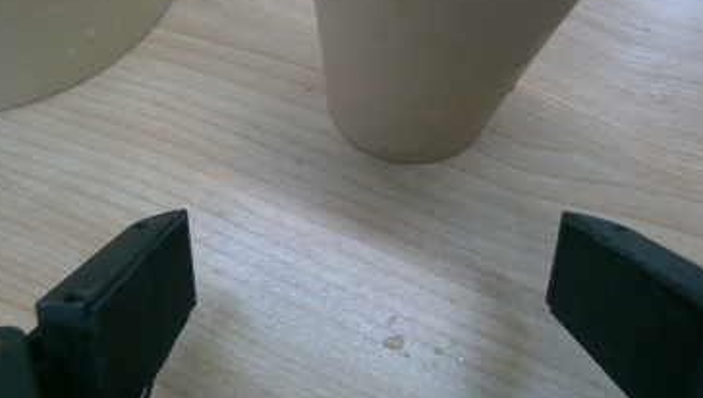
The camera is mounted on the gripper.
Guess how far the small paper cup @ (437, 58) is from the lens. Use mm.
88
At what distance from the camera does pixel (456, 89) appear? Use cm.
9.9
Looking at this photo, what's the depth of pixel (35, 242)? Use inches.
4.5
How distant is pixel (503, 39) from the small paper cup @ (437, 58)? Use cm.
1.3
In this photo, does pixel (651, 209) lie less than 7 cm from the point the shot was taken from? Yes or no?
no
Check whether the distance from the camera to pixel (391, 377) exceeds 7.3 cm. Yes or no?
yes
